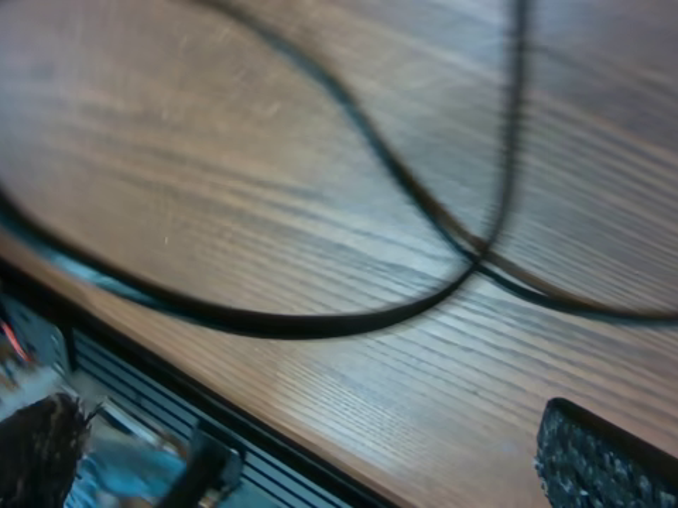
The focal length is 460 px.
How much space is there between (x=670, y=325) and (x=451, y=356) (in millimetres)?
93

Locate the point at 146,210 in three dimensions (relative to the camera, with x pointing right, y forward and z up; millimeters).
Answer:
(-122, 284, 27)

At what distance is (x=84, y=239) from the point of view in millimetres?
331

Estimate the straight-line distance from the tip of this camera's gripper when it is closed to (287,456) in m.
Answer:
0.27

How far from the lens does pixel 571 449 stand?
0.288 feet

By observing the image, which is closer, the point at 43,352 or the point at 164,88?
the point at 164,88

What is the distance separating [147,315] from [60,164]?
124 millimetres

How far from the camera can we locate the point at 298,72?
19.7 centimetres

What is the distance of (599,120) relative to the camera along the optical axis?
6.28 inches

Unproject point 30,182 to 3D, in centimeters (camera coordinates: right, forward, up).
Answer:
(-22.8, 32.5, 5.3)

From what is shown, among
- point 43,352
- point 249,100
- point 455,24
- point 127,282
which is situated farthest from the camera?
point 43,352

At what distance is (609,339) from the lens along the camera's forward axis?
0.20 meters

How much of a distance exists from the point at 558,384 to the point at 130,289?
0.942 ft

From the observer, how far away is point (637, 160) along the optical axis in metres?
0.16

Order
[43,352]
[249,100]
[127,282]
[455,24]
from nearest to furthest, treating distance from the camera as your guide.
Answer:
[455,24] → [249,100] → [127,282] → [43,352]

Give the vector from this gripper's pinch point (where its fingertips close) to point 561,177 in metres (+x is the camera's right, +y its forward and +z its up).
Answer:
(0.087, 0.079, 0.063)

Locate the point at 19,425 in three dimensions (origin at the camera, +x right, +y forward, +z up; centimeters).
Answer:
(-5.3, 7.3, -2.9)

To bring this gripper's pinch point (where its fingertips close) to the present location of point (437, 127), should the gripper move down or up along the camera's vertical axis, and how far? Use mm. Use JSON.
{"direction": "up", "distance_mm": 85}

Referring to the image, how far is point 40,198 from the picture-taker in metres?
0.33

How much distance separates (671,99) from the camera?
0.15 metres

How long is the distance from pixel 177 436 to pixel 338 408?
0.18 metres

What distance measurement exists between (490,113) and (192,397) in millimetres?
305

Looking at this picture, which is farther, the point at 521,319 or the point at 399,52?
the point at 521,319

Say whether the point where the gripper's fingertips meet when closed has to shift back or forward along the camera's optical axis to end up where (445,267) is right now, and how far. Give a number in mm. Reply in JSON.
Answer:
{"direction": "forward", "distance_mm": 119}

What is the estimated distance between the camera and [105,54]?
0.24 meters

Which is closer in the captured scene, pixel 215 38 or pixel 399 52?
pixel 399 52

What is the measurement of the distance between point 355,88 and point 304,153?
0.133 ft
